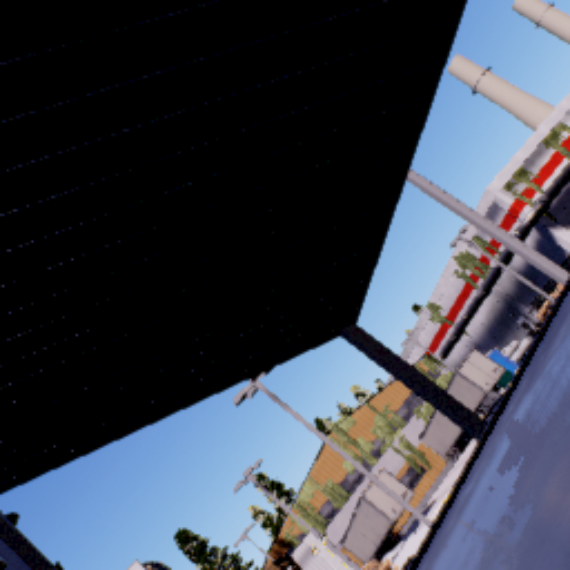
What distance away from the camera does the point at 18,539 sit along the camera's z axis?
9.86 m

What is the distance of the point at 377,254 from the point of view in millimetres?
10056

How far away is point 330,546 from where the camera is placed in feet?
134

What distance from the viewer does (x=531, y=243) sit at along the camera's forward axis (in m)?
60.1

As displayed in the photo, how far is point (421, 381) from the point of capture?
1159 cm

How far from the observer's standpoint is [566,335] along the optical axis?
259 cm
